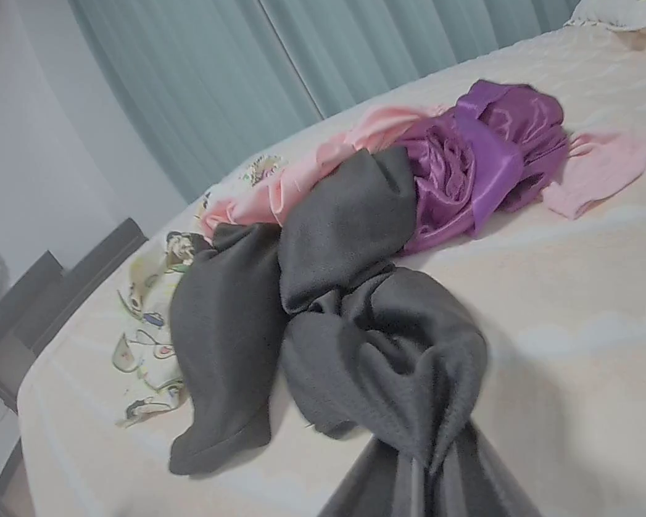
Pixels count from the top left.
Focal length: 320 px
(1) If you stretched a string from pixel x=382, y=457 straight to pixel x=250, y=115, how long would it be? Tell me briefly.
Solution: The direct distance between pixel x=382, y=457 and pixel x=250, y=115 works out to 85.0 in.
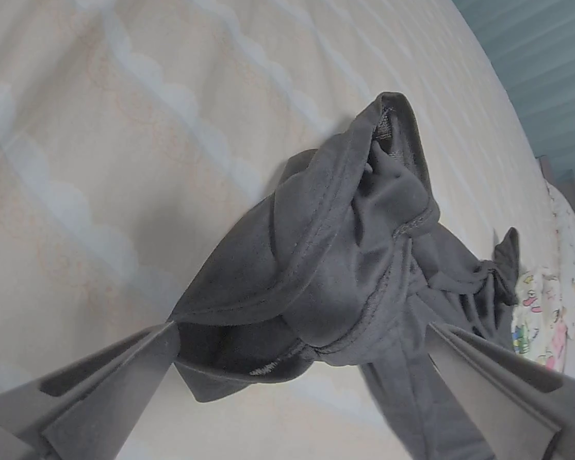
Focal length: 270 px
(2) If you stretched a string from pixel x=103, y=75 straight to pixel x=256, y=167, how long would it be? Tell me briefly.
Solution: The direct distance between pixel x=103, y=75 and pixel x=256, y=167 works out to 3.9 in.
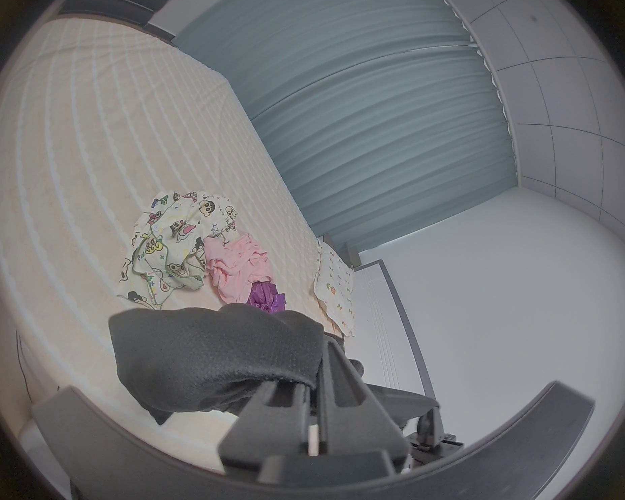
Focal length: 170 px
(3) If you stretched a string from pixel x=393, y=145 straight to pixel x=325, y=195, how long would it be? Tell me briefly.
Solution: The direct distance between pixel x=393, y=145 and pixel x=325, y=195 works out to 31.4 in.
